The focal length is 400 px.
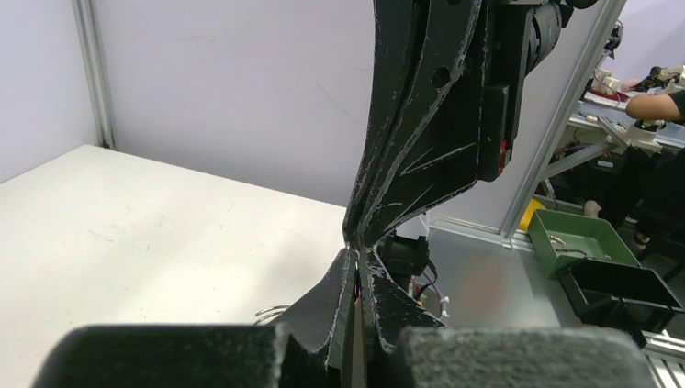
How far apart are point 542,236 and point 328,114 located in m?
0.543

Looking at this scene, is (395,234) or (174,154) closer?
(395,234)

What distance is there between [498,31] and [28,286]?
2.324 feet

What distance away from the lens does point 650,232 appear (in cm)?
174.9

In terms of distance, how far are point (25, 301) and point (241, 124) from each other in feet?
1.714

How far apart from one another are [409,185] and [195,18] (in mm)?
820

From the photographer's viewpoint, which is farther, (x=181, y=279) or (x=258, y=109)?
(x=258, y=109)

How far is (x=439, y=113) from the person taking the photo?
19.0 centimetres

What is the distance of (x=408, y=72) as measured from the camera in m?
0.173

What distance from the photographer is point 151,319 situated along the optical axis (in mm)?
580

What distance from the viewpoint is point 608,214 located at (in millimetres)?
2080

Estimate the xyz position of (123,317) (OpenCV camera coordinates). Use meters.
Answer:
(-0.312, 0.177, 0.576)

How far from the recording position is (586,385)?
0.029 metres

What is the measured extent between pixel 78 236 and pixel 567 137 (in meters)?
2.131

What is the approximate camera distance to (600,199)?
2.197m

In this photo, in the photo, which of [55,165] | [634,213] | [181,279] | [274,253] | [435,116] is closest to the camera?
[435,116]

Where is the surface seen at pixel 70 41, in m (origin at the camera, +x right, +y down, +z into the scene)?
(-0.575, -0.322, 0.880)

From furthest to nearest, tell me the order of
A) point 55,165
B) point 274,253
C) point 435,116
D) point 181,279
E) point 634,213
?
point 634,213, point 55,165, point 274,253, point 181,279, point 435,116

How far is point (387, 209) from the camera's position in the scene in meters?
0.176

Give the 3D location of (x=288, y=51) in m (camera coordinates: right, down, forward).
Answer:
(-0.108, -0.291, 0.831)

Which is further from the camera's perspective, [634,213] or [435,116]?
[634,213]

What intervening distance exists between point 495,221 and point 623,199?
5.138 ft

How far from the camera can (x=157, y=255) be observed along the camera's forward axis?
2.274 ft
